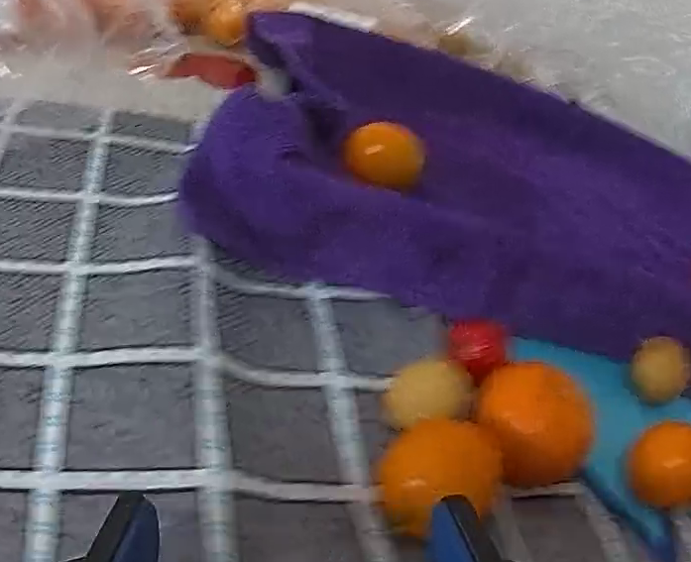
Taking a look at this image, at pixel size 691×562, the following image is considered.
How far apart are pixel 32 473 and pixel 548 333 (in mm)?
190

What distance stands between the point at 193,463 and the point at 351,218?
0.329ft

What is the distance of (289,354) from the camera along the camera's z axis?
19.0 cm

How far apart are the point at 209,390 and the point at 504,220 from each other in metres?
0.181

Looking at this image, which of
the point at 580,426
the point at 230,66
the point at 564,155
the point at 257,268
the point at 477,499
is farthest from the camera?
the point at 564,155

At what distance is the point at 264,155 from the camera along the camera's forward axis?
0.203 metres

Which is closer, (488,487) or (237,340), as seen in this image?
(488,487)

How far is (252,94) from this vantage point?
0.211 metres

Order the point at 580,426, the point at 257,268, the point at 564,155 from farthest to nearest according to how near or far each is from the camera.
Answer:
the point at 564,155 > the point at 257,268 > the point at 580,426

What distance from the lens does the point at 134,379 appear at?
0.160 metres

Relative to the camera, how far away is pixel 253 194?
0.676 feet

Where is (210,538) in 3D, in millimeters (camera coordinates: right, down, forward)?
(-32, 61, 133)

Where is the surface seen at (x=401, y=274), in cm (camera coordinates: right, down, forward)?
(2.0, -0.3, 21.8)

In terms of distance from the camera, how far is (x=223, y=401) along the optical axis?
0.534ft

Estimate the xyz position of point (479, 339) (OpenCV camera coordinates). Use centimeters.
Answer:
(4.4, 1.9, 19.6)

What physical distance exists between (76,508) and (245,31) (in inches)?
13.10

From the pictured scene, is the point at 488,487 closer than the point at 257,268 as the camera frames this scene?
Yes

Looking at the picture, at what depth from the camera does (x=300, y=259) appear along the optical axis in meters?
0.215

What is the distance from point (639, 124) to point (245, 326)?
0.450 m

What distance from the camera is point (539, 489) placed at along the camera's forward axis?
17.8 cm

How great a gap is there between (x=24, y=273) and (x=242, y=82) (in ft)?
0.665

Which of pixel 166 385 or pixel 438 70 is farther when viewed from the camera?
pixel 438 70

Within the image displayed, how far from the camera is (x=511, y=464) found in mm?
169
